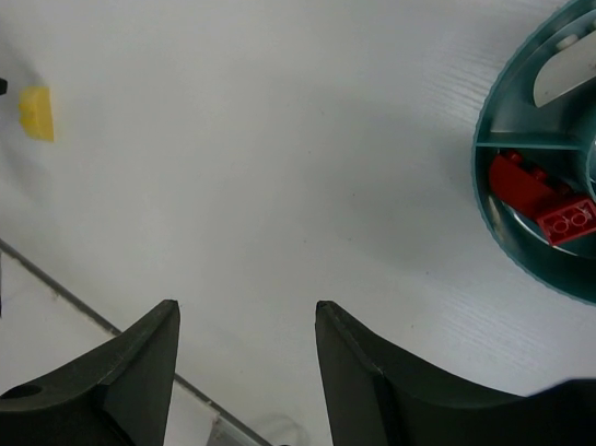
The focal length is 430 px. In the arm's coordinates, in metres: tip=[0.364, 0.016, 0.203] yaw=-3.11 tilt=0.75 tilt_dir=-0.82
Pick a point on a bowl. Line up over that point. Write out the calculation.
Bowl: pixel (492, 190)
Spot straight below the gripper: (397, 199)
Error right in the image ~ 0.065 m
Error up in the image ~ 0.023 m
Image right, in the arm's axes = (cos(yaw), sin(yaw)) = (cos(-3.11), sin(-3.11)) = (-1.000, -0.032)
Image up, in the arm's axes = (-sin(yaw), cos(yaw)) = (0.032, -1.000)
Move = error right * image right + error up * image up = 0.065 * (-1.000, -0.032) + 0.023 * (0.032, -1.000) = (-0.064, -0.025) m
Target = tip + move = (0.364, 0.016) + (-0.064, -0.025) = (0.300, -0.009) m
Distance to move = sqrt((-0.064)**2 + (-0.025)**2) = 0.069 m
Lined up before moving (within 0.02 m)? 0.069 >= 0.02, so no
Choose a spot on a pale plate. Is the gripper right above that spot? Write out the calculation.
Pale plate: pixel (563, 73)
Spot straight below the gripper: (397, 199)
Error right in the image ~ 0.087 m
Error up in the image ~ 0.083 m
Image right, in the arm's axes = (cos(yaw), sin(yaw)) = (cos(-3.11), sin(-3.11)) = (-1.000, -0.032)
Image up, in the arm's axes = (-sin(yaw), cos(yaw)) = (0.032, -1.000)
Move = error right * image right + error up * image up = 0.087 * (-1.000, -0.032) + 0.083 * (0.032, -1.000) = (-0.084, -0.086) m
Target = tip + move = (0.364, 0.016) + (-0.084, -0.086) = (0.280, -0.070) m
Distance to move = sqrt((-0.084)**2 + (-0.086)**2) = 0.120 m
Lined up (within 0.02 m)? 0.120 >= 0.02, so no
